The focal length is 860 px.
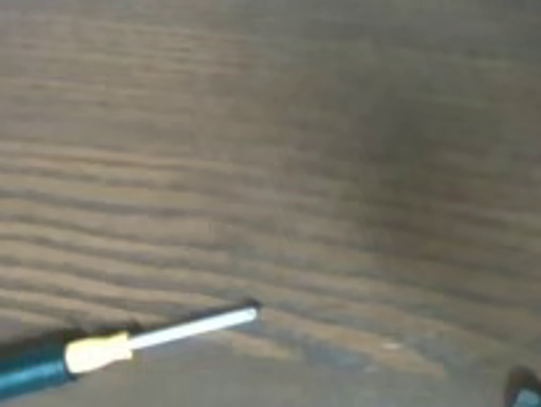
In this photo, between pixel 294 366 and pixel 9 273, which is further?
pixel 9 273

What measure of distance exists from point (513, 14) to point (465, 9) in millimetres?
22

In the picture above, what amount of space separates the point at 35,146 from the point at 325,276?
141 millimetres

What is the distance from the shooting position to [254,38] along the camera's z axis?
0.399m

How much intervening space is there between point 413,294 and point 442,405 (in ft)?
0.152

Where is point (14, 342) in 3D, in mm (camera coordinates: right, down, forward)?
(-101, 57, 377)

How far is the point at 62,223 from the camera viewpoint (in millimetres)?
389

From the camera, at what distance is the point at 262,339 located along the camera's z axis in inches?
14.02

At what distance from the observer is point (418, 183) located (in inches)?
14.30

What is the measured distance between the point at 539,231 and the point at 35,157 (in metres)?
0.220

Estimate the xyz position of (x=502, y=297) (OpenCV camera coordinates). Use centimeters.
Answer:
(9.5, 3.9, 34.1)

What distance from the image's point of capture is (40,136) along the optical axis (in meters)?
0.404

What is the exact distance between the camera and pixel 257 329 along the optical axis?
358 mm

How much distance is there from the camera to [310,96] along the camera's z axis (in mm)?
385

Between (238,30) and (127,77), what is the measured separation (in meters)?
0.054

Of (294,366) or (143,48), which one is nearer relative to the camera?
(294,366)

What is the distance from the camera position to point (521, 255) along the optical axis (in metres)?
0.345

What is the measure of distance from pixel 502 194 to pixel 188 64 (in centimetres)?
15.2

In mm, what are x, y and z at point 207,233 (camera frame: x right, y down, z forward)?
(-24, 13, 375)

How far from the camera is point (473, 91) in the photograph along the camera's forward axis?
0.371 metres
